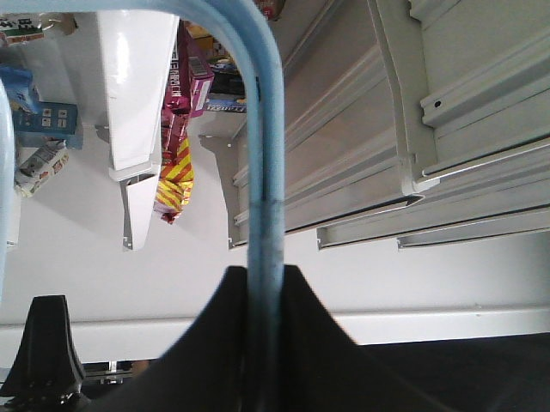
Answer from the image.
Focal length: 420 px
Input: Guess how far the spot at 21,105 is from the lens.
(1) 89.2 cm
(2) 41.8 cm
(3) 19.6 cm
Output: (1)
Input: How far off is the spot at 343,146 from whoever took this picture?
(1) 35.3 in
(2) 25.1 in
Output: (2)
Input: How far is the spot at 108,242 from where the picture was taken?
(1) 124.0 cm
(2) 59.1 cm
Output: (1)
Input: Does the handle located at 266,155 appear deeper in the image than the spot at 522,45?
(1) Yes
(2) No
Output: (2)
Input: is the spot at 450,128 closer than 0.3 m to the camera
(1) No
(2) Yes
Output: (1)
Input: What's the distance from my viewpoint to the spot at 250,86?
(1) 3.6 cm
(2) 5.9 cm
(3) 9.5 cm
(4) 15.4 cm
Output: (3)
